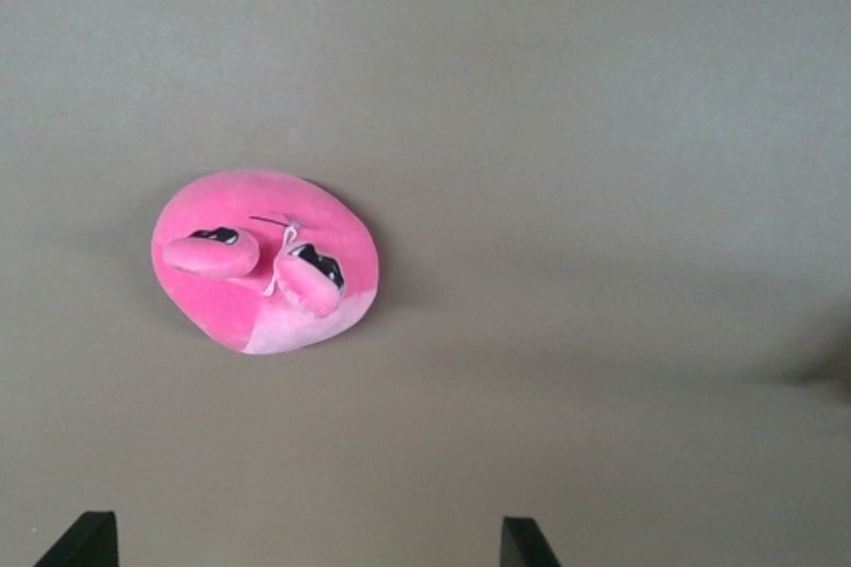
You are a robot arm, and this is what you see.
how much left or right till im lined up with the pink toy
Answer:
Close to 5.1 cm to the left.
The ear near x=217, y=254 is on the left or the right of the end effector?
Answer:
Left, as far as I can tell.
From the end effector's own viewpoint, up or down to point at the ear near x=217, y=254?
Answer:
Up, in the camera frame.
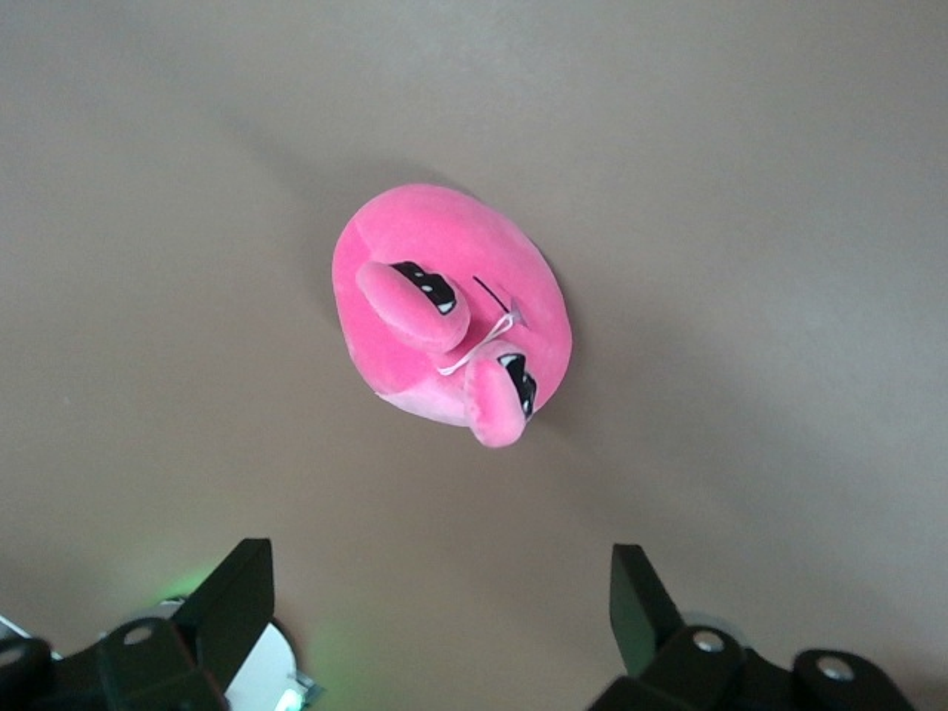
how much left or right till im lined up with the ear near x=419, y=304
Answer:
Close to 1.8 cm to the left.
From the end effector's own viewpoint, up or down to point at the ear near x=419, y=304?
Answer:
Up, in the camera frame.
